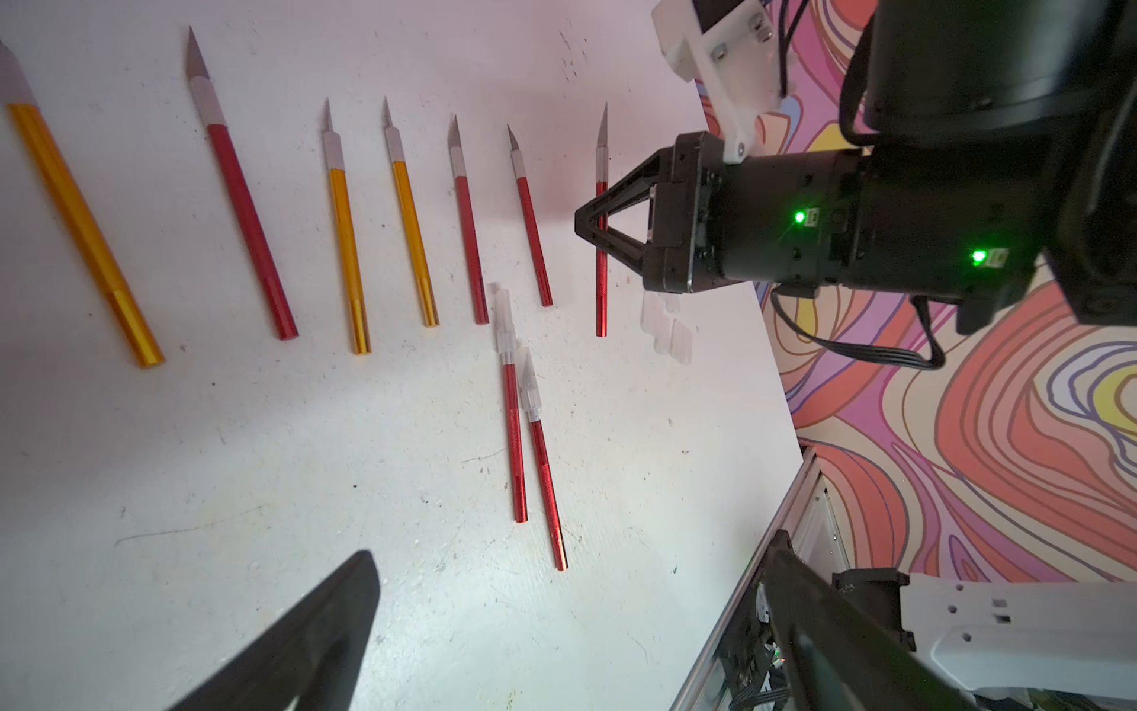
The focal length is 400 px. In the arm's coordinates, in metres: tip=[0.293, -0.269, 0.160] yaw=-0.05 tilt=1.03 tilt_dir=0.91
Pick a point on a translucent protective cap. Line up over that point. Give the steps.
Translucent protective cap: at (503, 314)
Where the gripper would land: (366, 529)
Offset right in the image ~ 0.065 m
Offset up in the image ~ 0.120 m
Image right, in the arm's axes = (cos(yaw), sin(yaw)) = (cos(-0.05), sin(-0.05)) = (0.999, -0.050)
Image up, in the arm's axes = (-sin(yaw), cos(yaw)) = (0.050, 0.999)
Move = offset right * image right + offset up * image up = 0.065 * (0.999, -0.050) + 0.120 * (0.050, 0.999) = (0.071, 0.117) m
Goal = tip + move = (0.293, -0.269) + (0.071, 0.117) = (0.364, -0.152) m
Length of the move = sqrt(0.071**2 + 0.117**2) = 0.137 m
Already lined up (within 0.02 m)? 0.137 >= 0.02, so no
